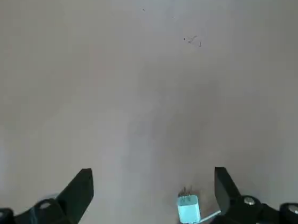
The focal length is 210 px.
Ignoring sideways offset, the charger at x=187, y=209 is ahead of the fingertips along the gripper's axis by two hundred twenty-six millimetres.
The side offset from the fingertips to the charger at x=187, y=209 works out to forty-nine millimetres right.
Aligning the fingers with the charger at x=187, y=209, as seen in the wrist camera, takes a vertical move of one hundred ninety-three millimetres down.
